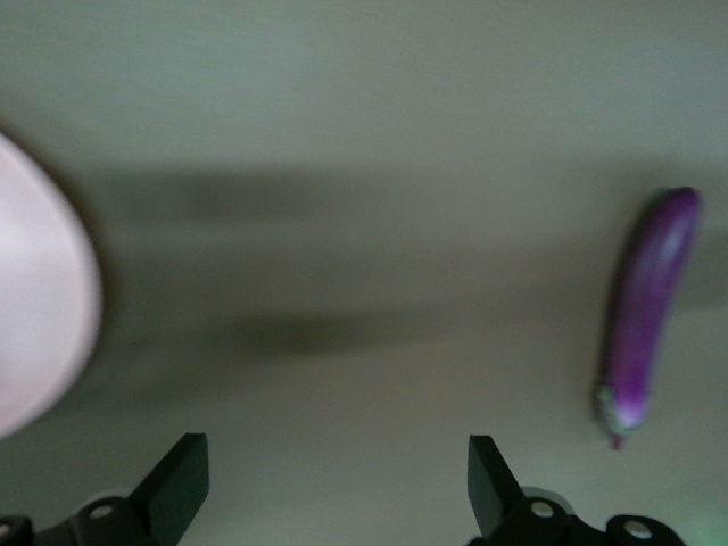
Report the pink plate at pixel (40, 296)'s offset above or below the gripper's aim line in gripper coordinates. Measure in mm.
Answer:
up 45 millimetres
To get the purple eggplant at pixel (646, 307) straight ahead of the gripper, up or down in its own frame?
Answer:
up
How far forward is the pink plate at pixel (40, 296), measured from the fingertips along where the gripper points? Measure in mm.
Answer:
82 millimetres
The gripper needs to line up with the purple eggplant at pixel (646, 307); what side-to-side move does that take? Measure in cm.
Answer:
right 23.7 centimetres
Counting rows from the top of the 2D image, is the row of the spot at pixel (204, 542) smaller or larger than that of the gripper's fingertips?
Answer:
larger
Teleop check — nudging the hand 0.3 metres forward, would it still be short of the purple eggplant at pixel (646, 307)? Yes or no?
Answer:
no
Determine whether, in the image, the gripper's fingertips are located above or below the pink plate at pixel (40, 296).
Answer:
below
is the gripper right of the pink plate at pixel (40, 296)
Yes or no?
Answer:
yes
